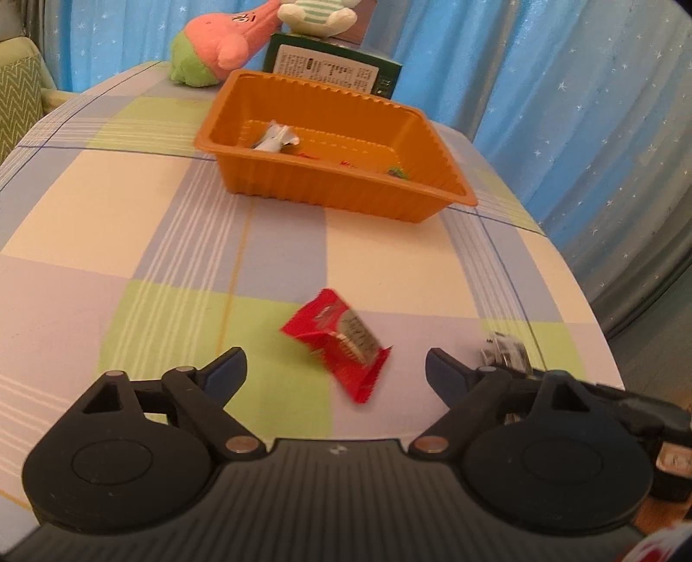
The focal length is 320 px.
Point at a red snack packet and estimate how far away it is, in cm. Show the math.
Location: (337, 341)
Edge pixels: (302, 306), (377, 379)
Apparent span = sqrt((377 - 302)^2 + (379 - 306)^2) = 105 px
Physical span ≈ 6.5 cm
Distance from the camera = focal length * physical span / apparent span = 320 * 6.5 / 105 = 19.8 cm
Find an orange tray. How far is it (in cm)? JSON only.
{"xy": [333, 190], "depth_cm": 29.0}
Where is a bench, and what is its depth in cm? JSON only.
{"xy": [108, 215], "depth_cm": 22.5}
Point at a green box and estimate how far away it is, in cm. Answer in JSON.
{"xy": [333, 71], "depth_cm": 41.1}
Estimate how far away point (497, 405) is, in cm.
7.5
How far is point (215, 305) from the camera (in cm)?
20.9
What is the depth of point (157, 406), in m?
0.083
